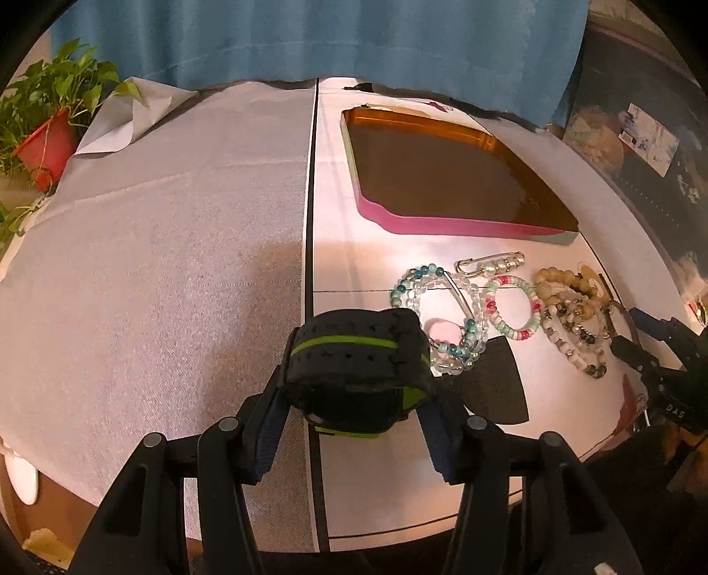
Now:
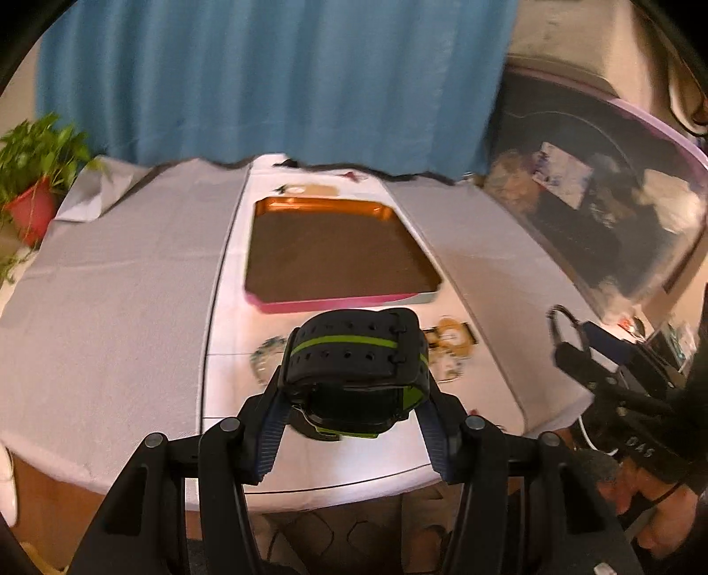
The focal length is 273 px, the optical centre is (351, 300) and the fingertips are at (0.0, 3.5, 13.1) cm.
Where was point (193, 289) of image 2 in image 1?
[271, 202]
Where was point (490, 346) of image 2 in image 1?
[622, 303]
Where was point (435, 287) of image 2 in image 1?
[575, 228]
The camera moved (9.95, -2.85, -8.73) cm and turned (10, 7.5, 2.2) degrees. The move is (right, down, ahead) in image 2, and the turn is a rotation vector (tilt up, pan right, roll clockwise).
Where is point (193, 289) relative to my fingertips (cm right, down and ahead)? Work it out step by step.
In image 1: (271, 202)
Lens distortion: too large to triangulate
Depth by eye ≈ 29.6 cm
Right of the camera ≈ -19.6 cm
Down from the camera ≈ -1.3 cm
Offset = (right, down, depth) - fingertips = (-19.6, -1.3, 29.6) - (0.0, 3.5, 13.1) = (-19.6, -4.8, 16.5) cm
Between the fingers? no
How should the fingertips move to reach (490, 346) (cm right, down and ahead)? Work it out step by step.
In image 1: (622, 303)
Lens distortion: too large to triangulate
Depth by eye ≈ 31.0 cm
Right of the camera ≈ 17.5 cm
Down from the camera ≈ 5.8 cm
Offset = (right, down, depth) - fingertips = (17.5, 5.8, 31.0) - (0.0, 3.5, 13.1) = (17.5, 2.3, 17.9) cm
Between the fingers? no
